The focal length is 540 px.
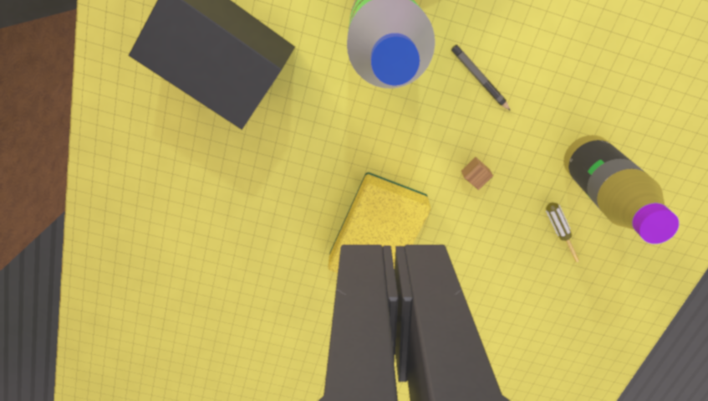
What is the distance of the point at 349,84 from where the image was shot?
20.66 inches

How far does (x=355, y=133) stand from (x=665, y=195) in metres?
0.34

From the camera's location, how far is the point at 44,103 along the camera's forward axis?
1.01 m

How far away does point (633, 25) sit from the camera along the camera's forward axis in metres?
0.50

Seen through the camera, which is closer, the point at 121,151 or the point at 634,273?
the point at 121,151

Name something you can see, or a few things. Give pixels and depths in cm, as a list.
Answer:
- block (476, 173): 54.2 cm
- sponge (381, 216): 55.1 cm
- box (212, 53): 41.6 cm
- bottle (392, 43): 32.6 cm
- screwdriver (561, 225): 57.5 cm
- pencil (480, 76): 51.3 cm

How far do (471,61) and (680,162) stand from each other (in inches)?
9.86

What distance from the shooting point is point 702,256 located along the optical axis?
1.989 ft

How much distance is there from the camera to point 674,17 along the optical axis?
0.49 m

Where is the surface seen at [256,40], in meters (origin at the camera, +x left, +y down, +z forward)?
(0.080, -0.130, 0.439)

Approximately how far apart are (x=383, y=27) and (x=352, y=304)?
281 mm

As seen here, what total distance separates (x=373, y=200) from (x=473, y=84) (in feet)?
0.49

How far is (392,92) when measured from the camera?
52.8 centimetres

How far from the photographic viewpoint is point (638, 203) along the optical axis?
43.6 cm

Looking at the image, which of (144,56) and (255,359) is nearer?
(144,56)

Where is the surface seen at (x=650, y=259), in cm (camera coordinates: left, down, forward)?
(-33.6, 6.7, 60.9)

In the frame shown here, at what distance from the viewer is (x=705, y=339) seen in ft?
5.90

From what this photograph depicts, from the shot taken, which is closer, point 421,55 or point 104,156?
point 421,55
